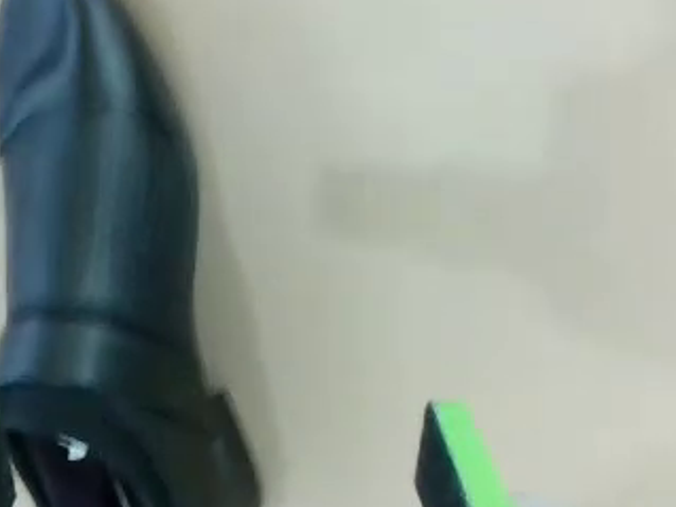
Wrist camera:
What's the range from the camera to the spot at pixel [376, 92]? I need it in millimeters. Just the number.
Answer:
280
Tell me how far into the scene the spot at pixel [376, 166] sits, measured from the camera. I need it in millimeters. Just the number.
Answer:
289
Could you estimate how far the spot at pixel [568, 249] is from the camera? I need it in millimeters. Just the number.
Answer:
280
